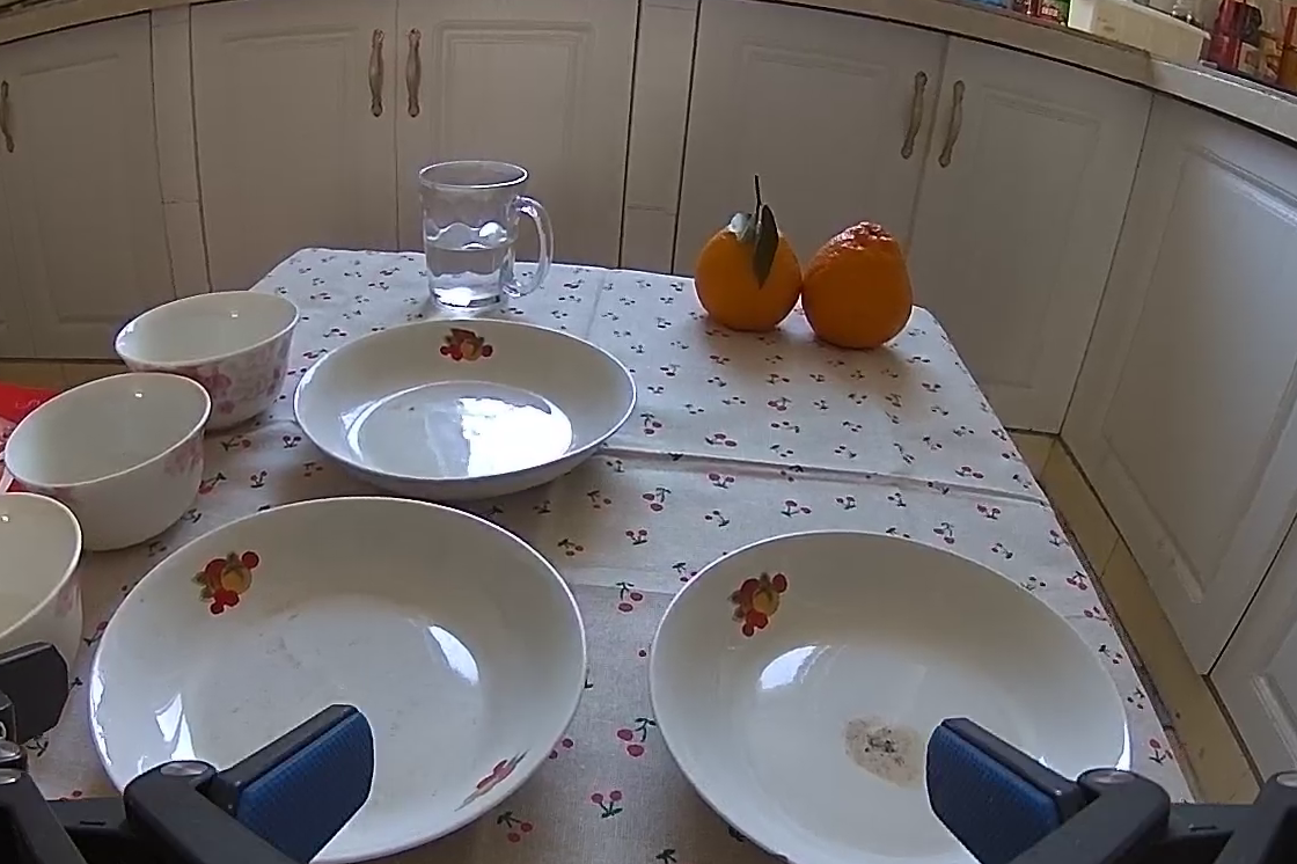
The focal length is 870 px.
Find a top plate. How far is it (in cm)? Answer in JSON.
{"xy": [453, 412], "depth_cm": 48.1}
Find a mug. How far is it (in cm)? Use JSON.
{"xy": [473, 204], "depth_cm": 56.5}
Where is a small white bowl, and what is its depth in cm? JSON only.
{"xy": [112, 449], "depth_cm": 38.6}
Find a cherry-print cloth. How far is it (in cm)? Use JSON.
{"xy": [749, 439], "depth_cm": 50.0}
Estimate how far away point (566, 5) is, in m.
1.124
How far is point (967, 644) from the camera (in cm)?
34.7
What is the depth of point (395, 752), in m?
0.286
